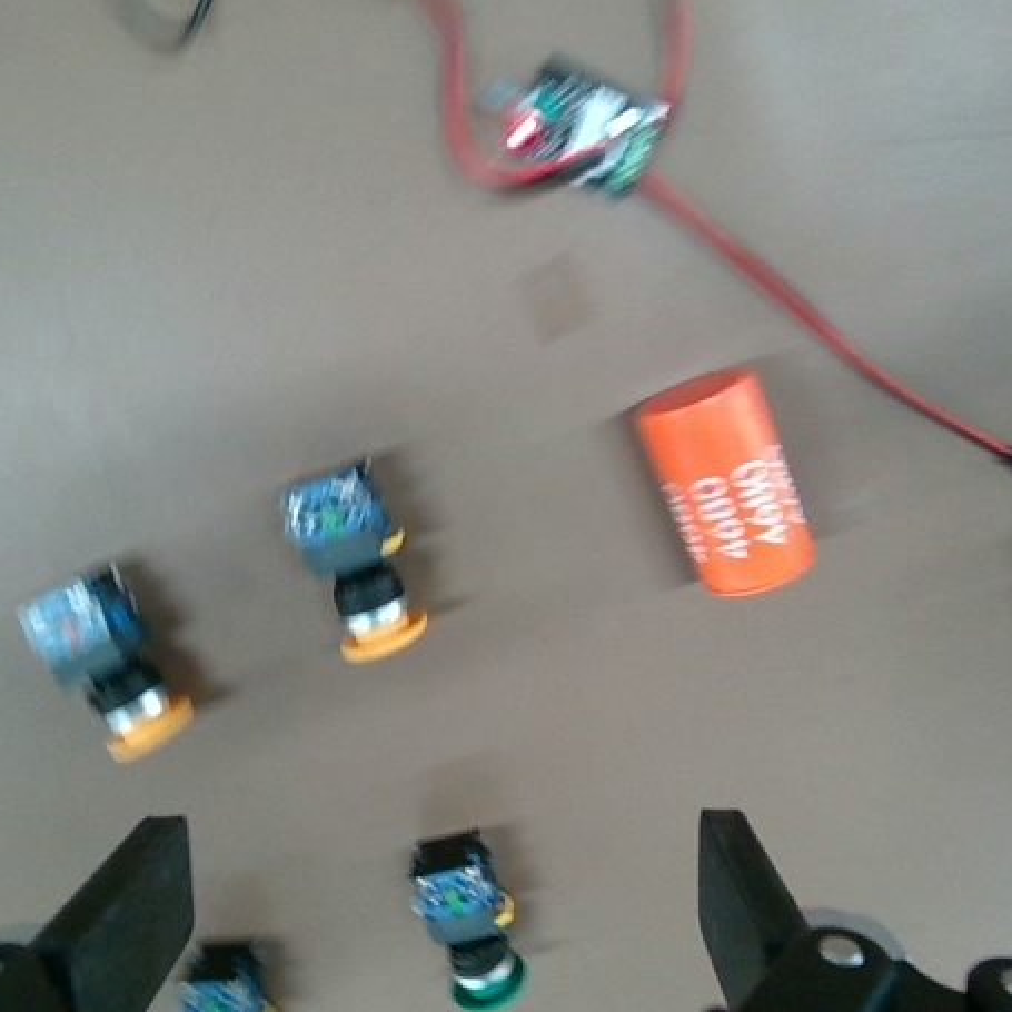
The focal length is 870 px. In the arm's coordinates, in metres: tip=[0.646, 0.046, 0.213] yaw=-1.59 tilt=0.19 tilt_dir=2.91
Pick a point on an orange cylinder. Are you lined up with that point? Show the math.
Orange cylinder: at (708, 430)
Going straight down, the gripper lands at: (500, 512)
Error right in the image: about 0.079 m
Error up in the image: about 0.044 m
Image right, in the arm's axes = (cos(yaw), sin(yaw)) = (cos(-1.59), sin(-1.59)) = (-0.019, -1.000)
Image up, in the arm's axes = (-sin(yaw), cos(yaw)) = (1.000, -0.019)
Move = error right * image right + error up * image up = 0.079 * (-0.019, -1.000) + 0.044 * (1.000, -0.019) = (0.042, -0.080) m
Target = tip + move = (0.646, 0.046) + (0.042, -0.080) = (0.688, -0.034) m
Distance to move = sqrt(0.042^2 + (-0.080)^2) = 0.090 m
Lined up (within 0.02 m)? 0.090 >= 0.02, so no
